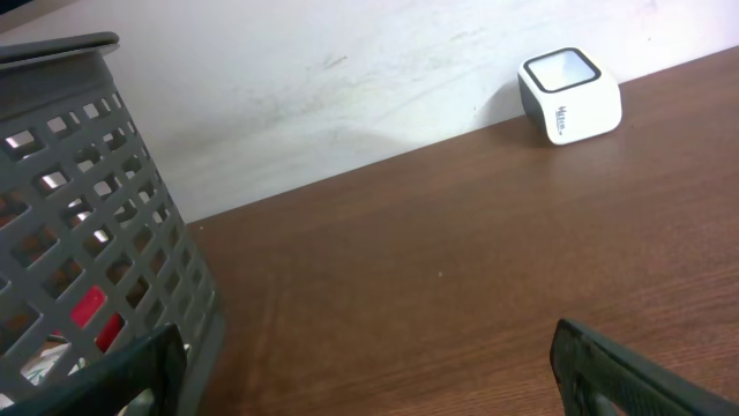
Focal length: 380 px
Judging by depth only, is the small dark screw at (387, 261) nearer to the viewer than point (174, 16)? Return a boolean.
Small dark screw not visible.

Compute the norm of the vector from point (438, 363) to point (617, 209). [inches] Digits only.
8.9

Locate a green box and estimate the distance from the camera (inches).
No green box visible.

